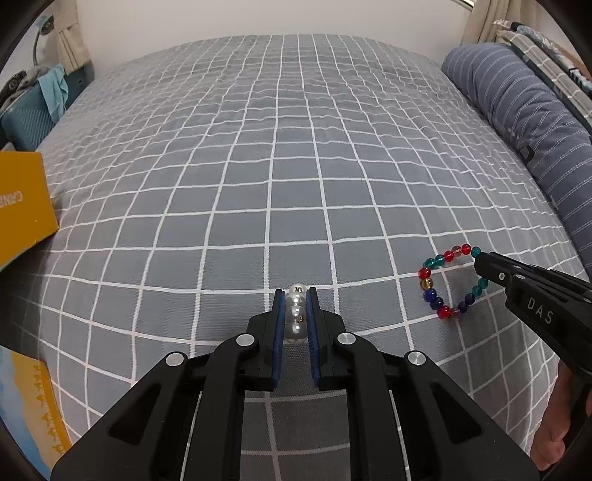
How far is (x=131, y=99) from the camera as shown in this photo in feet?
1.30

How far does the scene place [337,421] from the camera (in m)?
0.10

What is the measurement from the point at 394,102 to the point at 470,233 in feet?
1.11

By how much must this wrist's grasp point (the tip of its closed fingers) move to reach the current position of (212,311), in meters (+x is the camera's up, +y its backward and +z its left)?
(-0.012, -0.014, 0.055)

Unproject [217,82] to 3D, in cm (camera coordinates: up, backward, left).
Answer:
(36.1, -39.6, 17.2)

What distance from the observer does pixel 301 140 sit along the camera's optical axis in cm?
26.3

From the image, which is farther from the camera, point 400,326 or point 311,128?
point 311,128

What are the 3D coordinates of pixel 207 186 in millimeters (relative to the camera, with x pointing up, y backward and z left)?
(56, -212, 87)

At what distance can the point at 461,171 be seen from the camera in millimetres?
260

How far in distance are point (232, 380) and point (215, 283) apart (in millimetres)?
110

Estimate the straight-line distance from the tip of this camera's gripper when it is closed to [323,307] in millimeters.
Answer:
29

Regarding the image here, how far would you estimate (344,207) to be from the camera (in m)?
0.20

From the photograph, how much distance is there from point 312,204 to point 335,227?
31mm

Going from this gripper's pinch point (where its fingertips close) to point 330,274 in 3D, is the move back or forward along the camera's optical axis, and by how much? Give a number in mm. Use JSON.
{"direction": "forward", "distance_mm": 33}

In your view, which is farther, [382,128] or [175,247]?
[382,128]

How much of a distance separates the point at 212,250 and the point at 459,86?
89.4 cm

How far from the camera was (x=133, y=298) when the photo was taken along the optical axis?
14.2 centimetres

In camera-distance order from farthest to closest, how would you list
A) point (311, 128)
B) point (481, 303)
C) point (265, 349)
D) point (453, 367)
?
point (311, 128), point (481, 303), point (453, 367), point (265, 349)

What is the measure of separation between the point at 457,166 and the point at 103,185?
19.88 inches

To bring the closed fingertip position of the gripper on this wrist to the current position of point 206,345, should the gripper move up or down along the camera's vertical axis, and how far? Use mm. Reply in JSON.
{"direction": "down", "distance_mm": 32}

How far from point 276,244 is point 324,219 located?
47 millimetres

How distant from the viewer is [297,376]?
0.12 meters

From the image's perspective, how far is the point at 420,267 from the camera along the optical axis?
6.62 inches

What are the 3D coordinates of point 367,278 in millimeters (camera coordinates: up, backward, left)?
(-26, -163, -55)

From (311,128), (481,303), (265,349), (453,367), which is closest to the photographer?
(265,349)

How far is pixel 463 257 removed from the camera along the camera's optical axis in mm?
174

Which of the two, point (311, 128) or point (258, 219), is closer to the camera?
point (258, 219)
